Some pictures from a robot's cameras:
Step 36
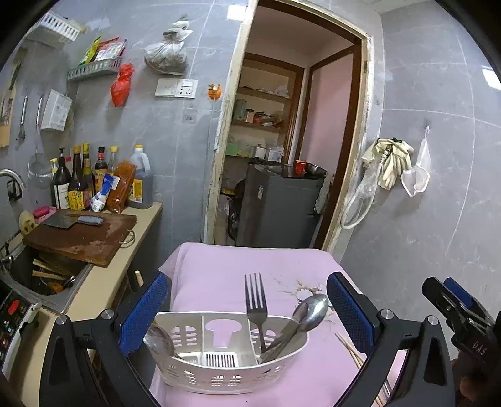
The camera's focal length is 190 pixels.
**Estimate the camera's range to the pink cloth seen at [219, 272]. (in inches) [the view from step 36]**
17.9

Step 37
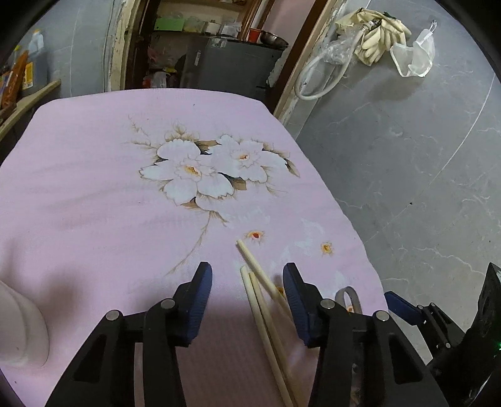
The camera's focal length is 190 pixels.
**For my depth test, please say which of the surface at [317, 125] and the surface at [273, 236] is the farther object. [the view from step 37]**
surface at [317, 125]

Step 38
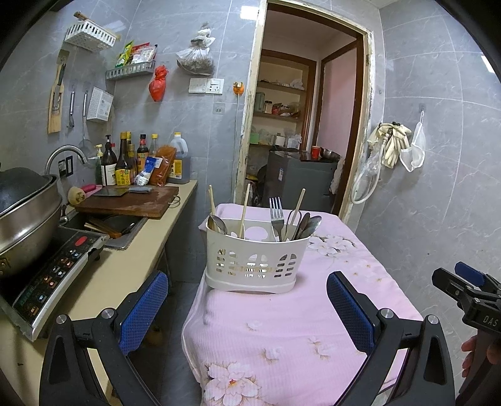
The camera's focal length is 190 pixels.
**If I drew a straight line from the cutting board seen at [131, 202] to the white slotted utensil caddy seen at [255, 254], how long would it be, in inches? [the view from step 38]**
19.7

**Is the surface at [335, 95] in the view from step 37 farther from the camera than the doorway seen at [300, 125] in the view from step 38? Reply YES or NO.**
NO.

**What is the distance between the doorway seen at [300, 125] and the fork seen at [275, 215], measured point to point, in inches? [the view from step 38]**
84.5

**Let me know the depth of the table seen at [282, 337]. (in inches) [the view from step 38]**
10.3

